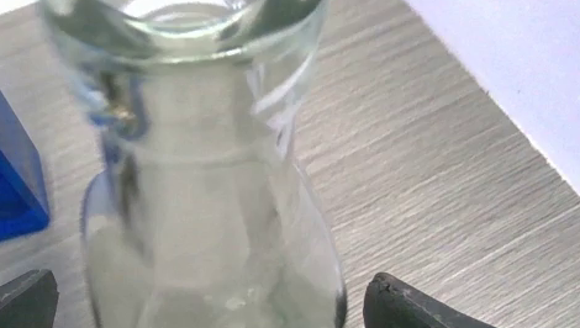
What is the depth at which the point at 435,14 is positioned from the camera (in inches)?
16.71

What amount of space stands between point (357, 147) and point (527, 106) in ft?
0.40

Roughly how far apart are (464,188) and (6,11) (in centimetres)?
35.2

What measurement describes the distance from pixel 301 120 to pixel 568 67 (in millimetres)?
160

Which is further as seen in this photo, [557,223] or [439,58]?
[439,58]

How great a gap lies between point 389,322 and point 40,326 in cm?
8.8

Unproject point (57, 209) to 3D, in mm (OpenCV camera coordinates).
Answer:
(-144, 27, 314)

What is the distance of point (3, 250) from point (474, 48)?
344mm

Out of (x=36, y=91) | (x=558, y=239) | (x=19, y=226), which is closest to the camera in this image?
(x=19, y=226)

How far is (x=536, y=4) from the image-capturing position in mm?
352

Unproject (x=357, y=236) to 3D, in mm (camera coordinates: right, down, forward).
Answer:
(39, 43, 322)

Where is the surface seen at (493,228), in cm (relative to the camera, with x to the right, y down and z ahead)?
(11.9, 3.9, 33.3)

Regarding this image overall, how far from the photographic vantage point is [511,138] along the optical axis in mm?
368

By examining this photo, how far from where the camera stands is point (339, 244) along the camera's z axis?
31.8cm

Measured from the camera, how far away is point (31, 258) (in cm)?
29.7

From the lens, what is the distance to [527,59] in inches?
14.66

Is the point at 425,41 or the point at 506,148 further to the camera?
the point at 425,41

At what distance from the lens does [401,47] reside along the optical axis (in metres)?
0.40

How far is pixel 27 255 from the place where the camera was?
11.72 inches

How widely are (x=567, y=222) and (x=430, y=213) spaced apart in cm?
8.0

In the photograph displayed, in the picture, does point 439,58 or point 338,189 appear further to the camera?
point 439,58

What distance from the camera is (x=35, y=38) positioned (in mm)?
382

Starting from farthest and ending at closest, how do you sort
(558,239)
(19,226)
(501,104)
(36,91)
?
(501,104) → (36,91) → (558,239) → (19,226)
